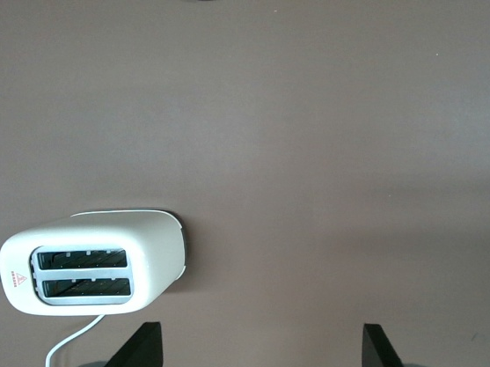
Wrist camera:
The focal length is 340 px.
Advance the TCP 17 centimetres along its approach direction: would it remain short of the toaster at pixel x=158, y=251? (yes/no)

Yes

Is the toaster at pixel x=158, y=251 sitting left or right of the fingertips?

left

